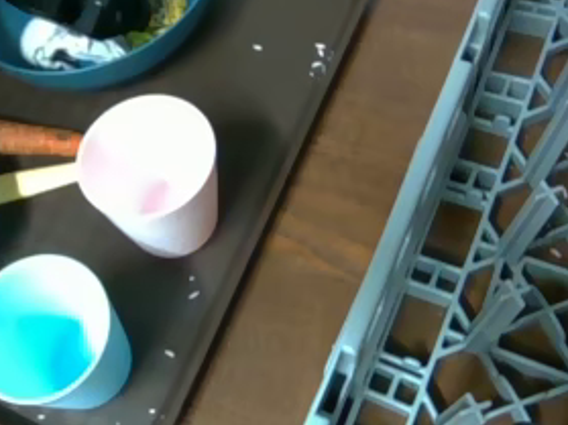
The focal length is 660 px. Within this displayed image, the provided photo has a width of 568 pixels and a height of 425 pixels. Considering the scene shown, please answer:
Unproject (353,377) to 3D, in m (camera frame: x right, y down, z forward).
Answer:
(0.029, 0.074, 0.302)

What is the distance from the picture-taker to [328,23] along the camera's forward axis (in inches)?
19.20

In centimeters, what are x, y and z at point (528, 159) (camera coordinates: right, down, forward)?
(13.3, -2.9, 40.1)

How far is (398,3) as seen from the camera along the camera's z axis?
0.495 m

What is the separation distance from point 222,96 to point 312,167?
8.3 centimetres

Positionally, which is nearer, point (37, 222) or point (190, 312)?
point (190, 312)

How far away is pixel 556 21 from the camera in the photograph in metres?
0.455

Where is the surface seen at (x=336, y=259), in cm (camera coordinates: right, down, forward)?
(3.0, 2.9, 41.3)

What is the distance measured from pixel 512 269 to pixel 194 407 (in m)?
0.193

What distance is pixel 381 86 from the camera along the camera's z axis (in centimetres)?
46.5

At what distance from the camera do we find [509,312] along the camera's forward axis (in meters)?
0.313

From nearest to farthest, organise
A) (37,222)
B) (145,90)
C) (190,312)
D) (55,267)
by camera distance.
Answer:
(55,267) → (190,312) → (37,222) → (145,90)

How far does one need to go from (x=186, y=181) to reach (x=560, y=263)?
21.4 cm

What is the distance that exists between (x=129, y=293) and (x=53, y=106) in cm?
16.3

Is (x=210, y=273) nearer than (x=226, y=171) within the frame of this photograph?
Yes

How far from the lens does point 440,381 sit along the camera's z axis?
37.4 centimetres

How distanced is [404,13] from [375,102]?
7.6 cm

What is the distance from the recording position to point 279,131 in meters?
0.452

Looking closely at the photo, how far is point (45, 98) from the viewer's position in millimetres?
476

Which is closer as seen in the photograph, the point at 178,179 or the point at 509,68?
the point at 178,179

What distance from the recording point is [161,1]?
478 millimetres

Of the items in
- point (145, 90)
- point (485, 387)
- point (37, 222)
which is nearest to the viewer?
point (485, 387)

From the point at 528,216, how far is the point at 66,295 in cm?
23.9
